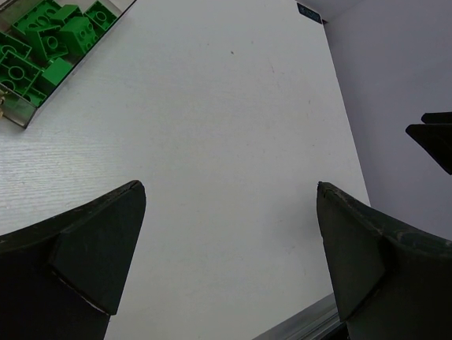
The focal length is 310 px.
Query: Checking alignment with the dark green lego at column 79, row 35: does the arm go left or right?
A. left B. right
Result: A. left
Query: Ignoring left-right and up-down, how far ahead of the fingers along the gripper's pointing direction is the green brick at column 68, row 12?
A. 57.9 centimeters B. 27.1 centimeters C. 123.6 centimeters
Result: B. 27.1 centimeters
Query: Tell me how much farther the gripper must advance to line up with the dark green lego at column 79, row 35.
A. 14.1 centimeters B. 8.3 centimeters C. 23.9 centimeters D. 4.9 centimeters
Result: C. 23.9 centimeters
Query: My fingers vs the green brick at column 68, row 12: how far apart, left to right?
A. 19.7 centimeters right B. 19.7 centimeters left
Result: B. 19.7 centimeters left
